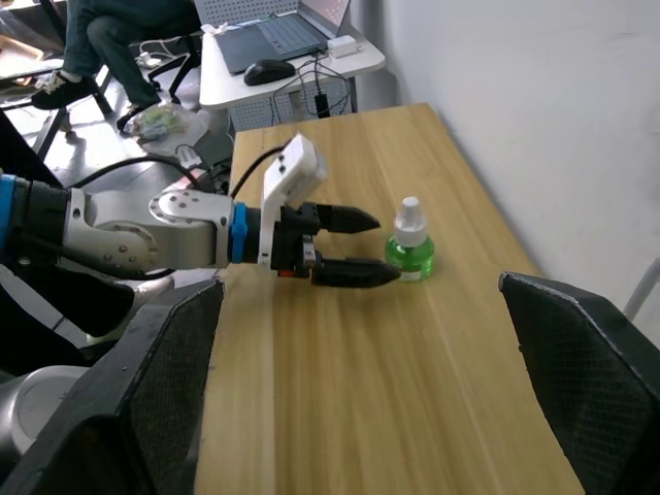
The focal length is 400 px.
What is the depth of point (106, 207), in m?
0.30
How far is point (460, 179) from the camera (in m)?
0.48
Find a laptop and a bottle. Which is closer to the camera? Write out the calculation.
Laptop: pixel (284, 35), depth ~ 92.0 cm
Bottle: pixel (409, 249), depth ~ 36.9 cm
Comparison: 36.9 < 92.0
Answer: bottle
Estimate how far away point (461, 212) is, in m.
0.44
